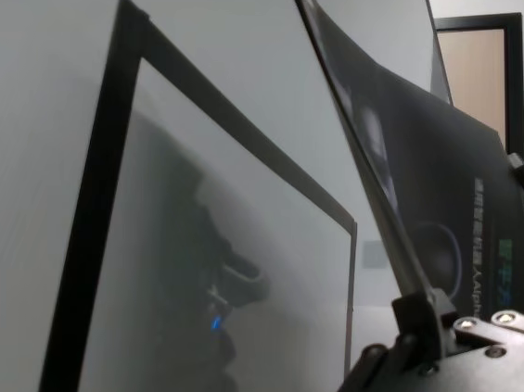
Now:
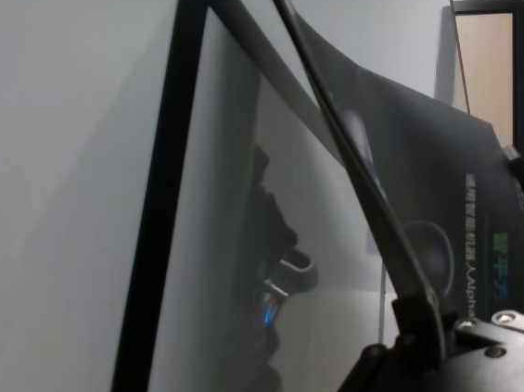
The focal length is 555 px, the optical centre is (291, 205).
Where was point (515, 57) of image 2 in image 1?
[506, 73]
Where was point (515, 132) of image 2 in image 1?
[508, 148]
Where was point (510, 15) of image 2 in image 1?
[501, 31]
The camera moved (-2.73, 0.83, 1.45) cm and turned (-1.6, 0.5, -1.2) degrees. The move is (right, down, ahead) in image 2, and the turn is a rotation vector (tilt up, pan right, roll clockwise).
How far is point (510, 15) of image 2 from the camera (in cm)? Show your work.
Same point in image 1: (501, 31)
Lens distortion: small
Without the rotation = (501, 31) rotated by (1.6, -0.5, 1.2) degrees = (501, 19)
Parallax in x = 501 − 510 = -9 px, too small to triangulate
Estimated depth ≈ 178.2 cm
